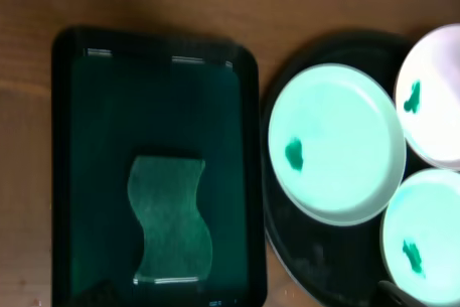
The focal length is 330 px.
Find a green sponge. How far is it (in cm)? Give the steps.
Location: (165, 176)
Edges: (165, 157), (174, 282)
Size in the image = √((174 - 165)² + (282 - 157)²) = 125 px
True size ≈ 11.4 cm
Depth = focal length × true size / size in the image = 330 × 11.4 / 125 = 30.1 cm
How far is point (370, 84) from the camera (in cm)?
39.5
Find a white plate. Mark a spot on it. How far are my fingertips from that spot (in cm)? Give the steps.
Where the fingertips would meet: pixel (242, 297), depth ≈ 9.5 cm
White plate: pixel (333, 121), depth ≈ 39.1 cm
Forward = object depth - fingertip depth = 39.1 - 9.5 = 29.6 cm
Right of the fingertips ≈ 10.7 cm
Down from the fingertips ≈ -10.6 cm
Straight-line distance = √(forward² + right² + down²) = √(29.6² + 10.7² + (-10.6)²) = 33.2 cm
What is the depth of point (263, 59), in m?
0.379
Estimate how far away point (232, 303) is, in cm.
33.5
